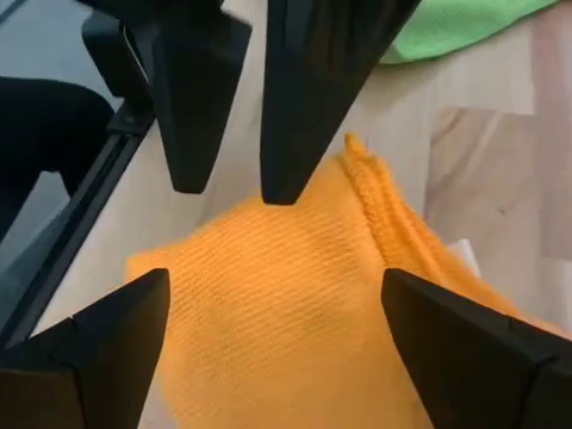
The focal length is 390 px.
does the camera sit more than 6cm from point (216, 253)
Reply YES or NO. YES
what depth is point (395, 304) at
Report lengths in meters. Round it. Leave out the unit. 0.10
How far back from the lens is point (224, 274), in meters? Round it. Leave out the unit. 0.15
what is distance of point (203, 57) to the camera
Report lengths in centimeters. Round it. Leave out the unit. 16
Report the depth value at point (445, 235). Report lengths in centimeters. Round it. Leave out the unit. 17
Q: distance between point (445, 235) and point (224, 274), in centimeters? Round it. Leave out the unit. 10
